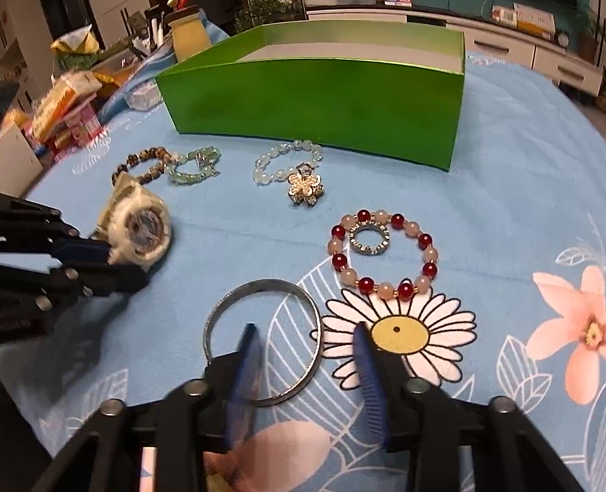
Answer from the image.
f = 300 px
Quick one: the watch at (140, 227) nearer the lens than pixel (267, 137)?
Yes.
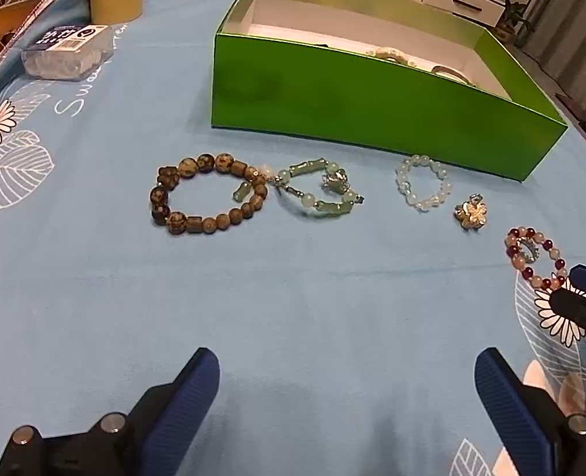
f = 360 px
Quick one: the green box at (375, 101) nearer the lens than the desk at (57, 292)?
No.
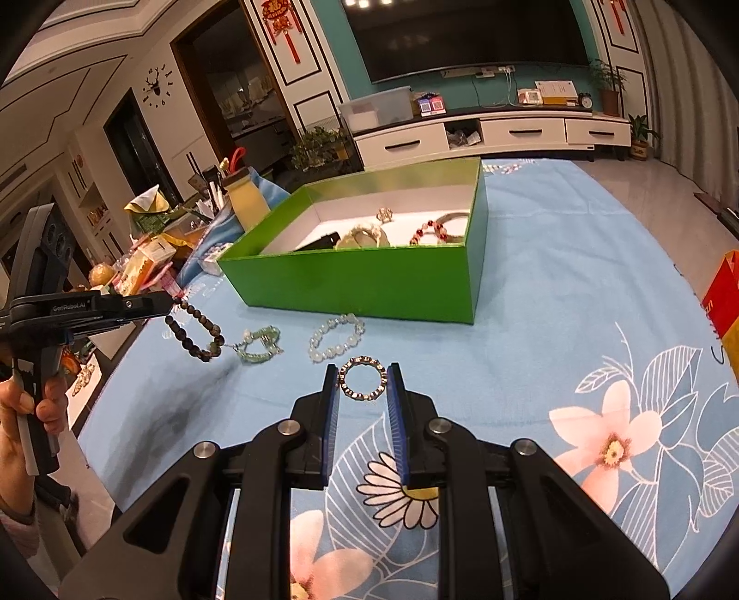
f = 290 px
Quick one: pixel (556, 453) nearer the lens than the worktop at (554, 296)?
Yes.
